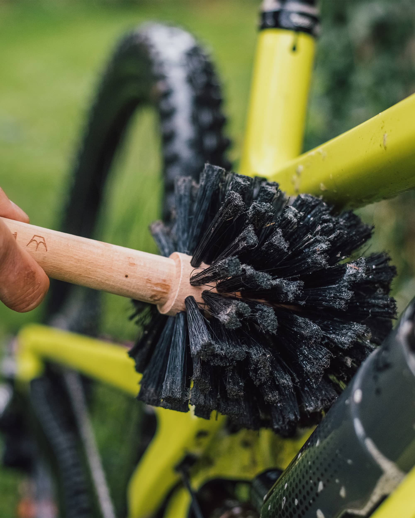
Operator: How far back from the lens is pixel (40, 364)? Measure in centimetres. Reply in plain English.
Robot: 65.1 cm from the camera.
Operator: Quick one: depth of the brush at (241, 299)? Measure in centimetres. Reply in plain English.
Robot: 34.3 cm from the camera.
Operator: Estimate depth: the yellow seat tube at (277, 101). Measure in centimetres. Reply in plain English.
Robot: Somewhere near 44.1 cm.
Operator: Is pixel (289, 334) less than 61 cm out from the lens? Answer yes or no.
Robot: yes
